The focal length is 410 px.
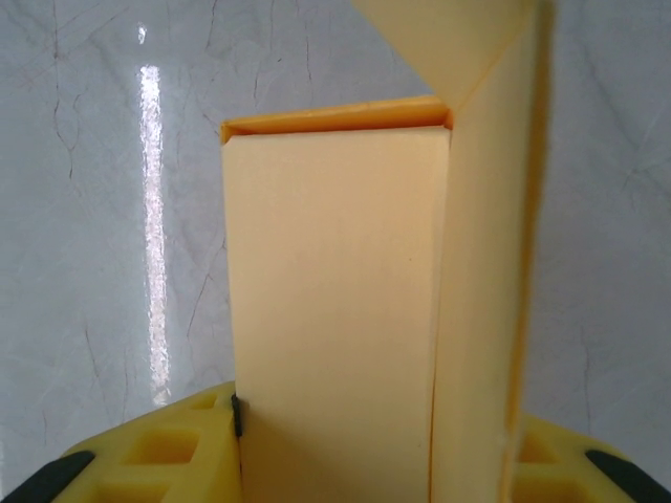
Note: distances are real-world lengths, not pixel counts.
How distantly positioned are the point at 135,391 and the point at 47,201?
0.316 ft

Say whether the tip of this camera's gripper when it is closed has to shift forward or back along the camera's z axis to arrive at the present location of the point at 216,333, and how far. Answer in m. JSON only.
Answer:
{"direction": "forward", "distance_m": 0.094}

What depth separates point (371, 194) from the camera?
0.220 feet

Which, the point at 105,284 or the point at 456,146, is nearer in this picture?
the point at 456,146

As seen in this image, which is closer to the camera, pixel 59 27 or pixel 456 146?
pixel 456 146

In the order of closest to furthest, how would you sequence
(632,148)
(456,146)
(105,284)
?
(456,146)
(632,148)
(105,284)

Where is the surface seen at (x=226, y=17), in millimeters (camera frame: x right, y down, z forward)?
(-43, -97, 169)

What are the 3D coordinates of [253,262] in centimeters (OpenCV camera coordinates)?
(-1.4, 0.2, 7.2)

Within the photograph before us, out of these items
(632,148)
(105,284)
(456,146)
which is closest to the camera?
(456,146)

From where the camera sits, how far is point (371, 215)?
6.8 centimetres

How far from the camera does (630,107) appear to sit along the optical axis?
16.0 centimetres

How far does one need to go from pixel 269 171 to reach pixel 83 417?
193 millimetres

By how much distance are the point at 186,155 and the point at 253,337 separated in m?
0.127

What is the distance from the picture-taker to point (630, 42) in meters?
0.157

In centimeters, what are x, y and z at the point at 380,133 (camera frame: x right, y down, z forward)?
(0.8, -1.9, 6.6)

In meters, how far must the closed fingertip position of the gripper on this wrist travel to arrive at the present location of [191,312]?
0.114

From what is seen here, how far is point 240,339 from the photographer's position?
76mm

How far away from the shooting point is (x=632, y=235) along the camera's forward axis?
16.6 centimetres

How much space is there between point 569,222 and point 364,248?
0.445 ft

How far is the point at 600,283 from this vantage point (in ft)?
0.557

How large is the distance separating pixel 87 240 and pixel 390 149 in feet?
0.558

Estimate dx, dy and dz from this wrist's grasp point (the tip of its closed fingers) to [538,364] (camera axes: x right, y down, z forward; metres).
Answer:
(0.088, 0.013, 0.083)

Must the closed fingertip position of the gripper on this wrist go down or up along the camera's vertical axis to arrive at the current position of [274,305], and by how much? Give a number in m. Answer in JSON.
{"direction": "up", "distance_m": 0.026}

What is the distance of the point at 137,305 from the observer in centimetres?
18.8

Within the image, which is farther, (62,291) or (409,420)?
(62,291)

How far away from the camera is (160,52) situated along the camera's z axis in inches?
6.79

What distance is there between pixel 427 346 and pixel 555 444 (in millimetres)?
24
